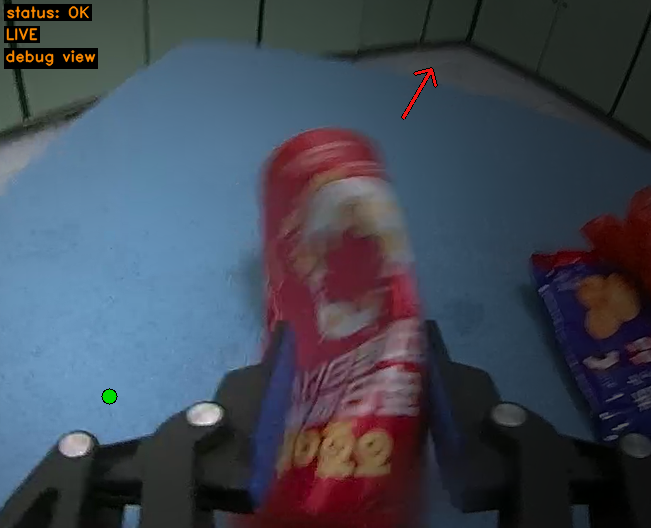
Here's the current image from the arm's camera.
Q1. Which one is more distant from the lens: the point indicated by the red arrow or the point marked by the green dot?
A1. The farther one is the point indicated by the red arrow.

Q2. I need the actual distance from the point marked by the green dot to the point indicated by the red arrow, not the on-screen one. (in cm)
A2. Looks like 201.5 cm.

